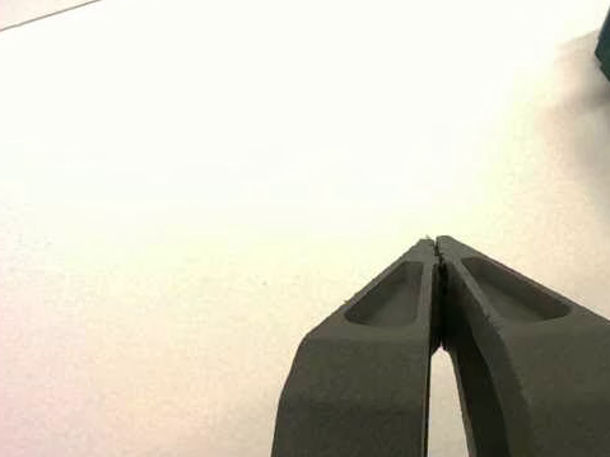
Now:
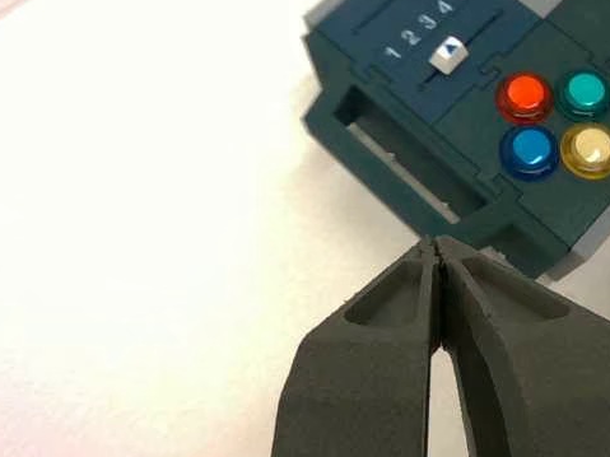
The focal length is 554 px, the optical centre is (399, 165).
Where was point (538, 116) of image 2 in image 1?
out of view
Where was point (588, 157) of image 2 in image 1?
out of view
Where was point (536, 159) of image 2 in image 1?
out of view
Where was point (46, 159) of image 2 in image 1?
[346, 39]
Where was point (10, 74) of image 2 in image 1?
out of view
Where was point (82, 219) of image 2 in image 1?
[364, 92]
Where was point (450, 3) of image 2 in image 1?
out of view
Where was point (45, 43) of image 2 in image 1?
out of view
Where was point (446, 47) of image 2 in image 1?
out of view
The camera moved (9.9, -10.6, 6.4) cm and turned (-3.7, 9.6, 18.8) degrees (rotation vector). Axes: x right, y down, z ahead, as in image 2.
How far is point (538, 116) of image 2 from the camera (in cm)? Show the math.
Same point in image 1: out of view, so can't triangulate
Depth by eye ≈ 31.2 cm
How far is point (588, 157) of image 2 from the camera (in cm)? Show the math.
Same point in image 1: out of view, so can't triangulate
Depth by eye ≈ 29.7 cm
